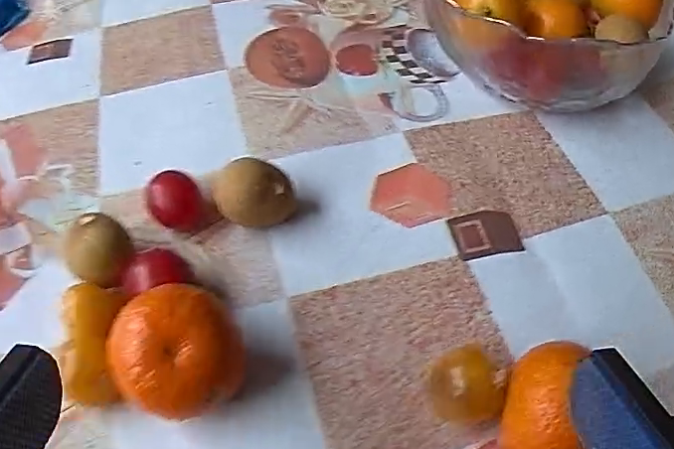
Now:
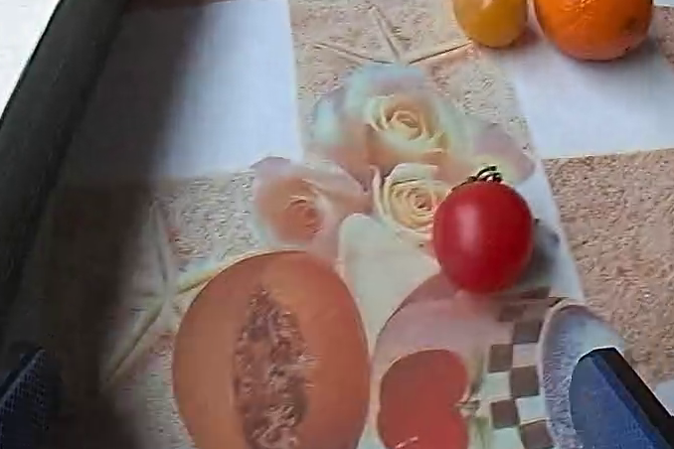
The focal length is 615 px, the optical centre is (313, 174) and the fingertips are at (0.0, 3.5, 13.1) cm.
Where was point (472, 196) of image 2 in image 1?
out of view
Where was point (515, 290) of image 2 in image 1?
out of view
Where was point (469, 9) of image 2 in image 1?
[66, 372]
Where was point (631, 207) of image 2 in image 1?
out of view
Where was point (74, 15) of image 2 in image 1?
out of view
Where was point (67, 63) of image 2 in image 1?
out of view
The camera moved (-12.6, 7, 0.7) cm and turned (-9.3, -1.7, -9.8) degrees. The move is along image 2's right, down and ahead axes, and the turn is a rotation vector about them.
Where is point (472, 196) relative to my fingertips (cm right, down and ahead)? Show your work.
Match in image 1: out of view, so can't triangulate
Depth by eye ≈ 12.8 cm
Right of the camera = (x - centre x) * depth / focal length = (472 - 313) * 12.8 / 615 = 3.3 cm
Down from the camera = (y - centre y) * depth / focal length = (196 - 174) * 12.8 / 615 = 0.5 cm
From the fingertips = (right, down, depth) - fingertips = (3.3, 0.5, 12.8) - (0.0, 3.5, 13.1) = (3.3, -3.0, -0.3) cm
Would closing now pinch that exact spot? no
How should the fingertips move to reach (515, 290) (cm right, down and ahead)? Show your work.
Match in image 1: out of view, so can't triangulate
Depth by eye ≈ 13.6 cm
Right of the camera ≈ 4.7 cm
Down from the camera ≈ 2.7 cm
From the fingertips = (right, down, depth) - fingertips = (4.7, 2.7, 13.6) - (0.0, 3.5, 13.1) = (4.7, -0.8, 0.5) cm
Would closing now pinch that exact spot? maybe
